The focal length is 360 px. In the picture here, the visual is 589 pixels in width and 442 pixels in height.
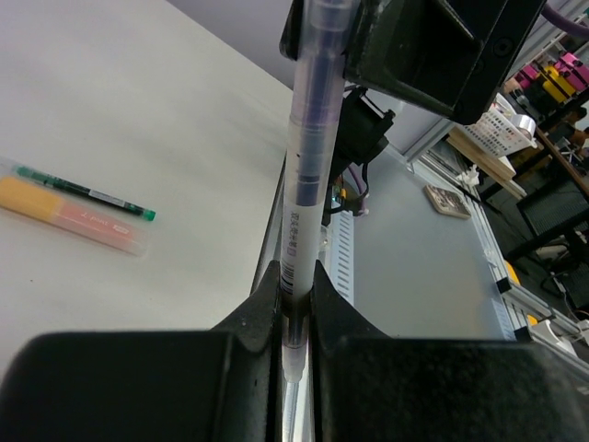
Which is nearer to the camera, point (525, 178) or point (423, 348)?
point (423, 348)

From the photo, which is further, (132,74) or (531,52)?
(531,52)

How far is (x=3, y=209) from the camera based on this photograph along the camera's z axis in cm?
27.5

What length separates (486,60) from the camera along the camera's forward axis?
11.6cm

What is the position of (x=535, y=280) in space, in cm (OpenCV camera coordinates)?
(226.0, 55.4, 343.5)

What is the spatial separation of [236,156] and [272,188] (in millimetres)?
66

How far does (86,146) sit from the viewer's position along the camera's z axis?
35.3 centimetres

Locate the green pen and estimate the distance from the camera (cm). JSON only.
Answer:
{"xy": [87, 191], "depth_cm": 31.8}

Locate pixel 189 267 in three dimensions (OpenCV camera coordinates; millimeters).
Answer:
(-105, 43, 343)

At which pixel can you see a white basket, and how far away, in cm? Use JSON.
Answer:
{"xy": [496, 129], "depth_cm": 97.5}

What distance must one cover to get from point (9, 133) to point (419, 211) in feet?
2.159

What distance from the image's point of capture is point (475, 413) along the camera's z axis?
30mm

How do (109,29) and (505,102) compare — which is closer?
(109,29)

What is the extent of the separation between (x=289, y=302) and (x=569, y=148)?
4.172 m

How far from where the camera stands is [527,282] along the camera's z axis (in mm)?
3274

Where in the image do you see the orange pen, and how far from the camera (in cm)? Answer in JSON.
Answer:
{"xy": [79, 216], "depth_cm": 29.4}

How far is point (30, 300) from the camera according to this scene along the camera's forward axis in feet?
0.823

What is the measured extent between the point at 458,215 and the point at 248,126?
21.30 inches

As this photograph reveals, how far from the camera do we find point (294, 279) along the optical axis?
105 mm

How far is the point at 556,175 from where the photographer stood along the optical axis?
161.75 inches
